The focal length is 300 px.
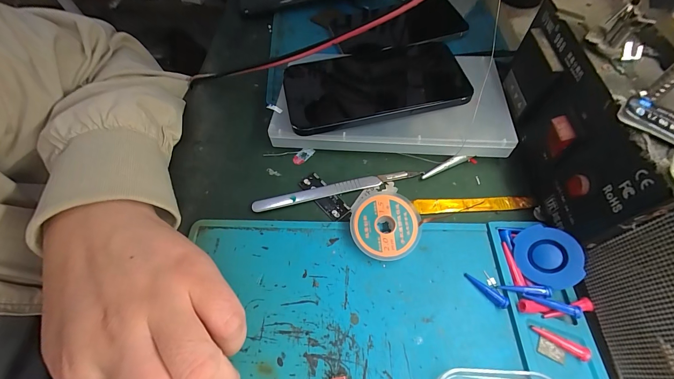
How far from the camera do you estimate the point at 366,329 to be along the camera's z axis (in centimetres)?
17.7

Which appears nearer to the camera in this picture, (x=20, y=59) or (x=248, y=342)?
(x=248, y=342)

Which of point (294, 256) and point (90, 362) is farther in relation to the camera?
point (294, 256)

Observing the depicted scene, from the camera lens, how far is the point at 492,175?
0.783ft

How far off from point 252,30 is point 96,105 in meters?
0.228

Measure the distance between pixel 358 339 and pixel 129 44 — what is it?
1.152ft

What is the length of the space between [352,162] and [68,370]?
199 mm

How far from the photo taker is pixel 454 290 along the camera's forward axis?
0.187 m

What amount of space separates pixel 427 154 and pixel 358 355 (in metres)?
0.151

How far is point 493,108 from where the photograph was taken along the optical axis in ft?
0.817

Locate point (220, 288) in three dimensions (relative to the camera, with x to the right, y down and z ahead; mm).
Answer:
(-60, 50, 153)

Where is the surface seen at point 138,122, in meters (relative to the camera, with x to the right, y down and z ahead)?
(-0.140, -0.047, 0.210)

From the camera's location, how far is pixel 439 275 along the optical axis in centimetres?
19.3

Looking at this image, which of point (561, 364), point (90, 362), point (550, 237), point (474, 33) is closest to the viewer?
point (90, 362)

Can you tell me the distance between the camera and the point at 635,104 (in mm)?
141

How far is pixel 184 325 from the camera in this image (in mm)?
133

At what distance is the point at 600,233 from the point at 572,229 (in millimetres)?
16

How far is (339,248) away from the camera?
20.4cm

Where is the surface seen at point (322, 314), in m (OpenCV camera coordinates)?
(-0.009, 0.076, 0.182)

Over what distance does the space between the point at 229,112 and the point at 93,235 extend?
0.510 ft

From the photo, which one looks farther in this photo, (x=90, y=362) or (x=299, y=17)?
(x=299, y=17)

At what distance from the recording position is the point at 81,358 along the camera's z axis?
4.95 inches

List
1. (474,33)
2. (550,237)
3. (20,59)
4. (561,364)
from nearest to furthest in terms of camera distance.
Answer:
(561,364)
(550,237)
(20,59)
(474,33)
